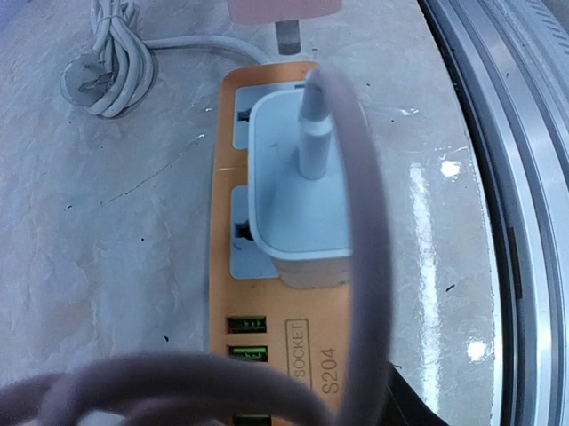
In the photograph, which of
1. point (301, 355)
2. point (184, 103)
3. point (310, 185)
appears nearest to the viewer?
point (310, 185)

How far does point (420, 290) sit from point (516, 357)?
67 mm

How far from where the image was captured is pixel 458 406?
0.098 m

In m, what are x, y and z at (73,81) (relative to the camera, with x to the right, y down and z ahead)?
(-0.133, -0.083, 0.153)

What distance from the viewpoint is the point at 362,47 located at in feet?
0.574

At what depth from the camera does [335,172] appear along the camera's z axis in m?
0.071

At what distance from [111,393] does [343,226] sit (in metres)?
0.139

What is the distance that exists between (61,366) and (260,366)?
0.400 feet

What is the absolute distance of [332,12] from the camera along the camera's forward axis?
0.634 feet

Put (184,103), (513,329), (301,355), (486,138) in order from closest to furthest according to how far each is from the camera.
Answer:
(301,355) < (513,329) < (486,138) < (184,103)

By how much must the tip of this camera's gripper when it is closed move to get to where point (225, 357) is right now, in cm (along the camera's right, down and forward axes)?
(-2.1, -0.4, 0.0)

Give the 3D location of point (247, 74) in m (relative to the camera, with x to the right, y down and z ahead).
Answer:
(-0.017, -0.063, 0.133)

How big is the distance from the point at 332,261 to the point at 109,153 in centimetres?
16.4

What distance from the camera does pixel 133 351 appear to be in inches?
4.93

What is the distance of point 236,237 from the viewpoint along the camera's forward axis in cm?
10.8

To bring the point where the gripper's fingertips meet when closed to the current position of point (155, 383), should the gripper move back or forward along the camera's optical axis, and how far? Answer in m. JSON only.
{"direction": "forward", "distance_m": 0.026}

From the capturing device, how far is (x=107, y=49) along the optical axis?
0.627 ft

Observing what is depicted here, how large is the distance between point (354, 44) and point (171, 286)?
0.575 ft

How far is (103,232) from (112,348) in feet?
0.203

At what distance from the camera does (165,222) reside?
0.148 m

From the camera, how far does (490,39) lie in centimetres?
16.7

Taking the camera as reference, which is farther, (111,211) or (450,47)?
(450,47)

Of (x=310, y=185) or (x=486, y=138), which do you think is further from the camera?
(x=486, y=138)

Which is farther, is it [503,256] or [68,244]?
[68,244]

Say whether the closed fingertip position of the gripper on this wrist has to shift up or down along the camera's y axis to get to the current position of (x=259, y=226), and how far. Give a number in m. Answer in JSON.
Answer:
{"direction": "up", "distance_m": 0.048}

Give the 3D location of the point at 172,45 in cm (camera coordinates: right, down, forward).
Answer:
(-8.5, -12.6, 20.3)

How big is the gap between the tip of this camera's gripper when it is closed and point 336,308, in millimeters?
25
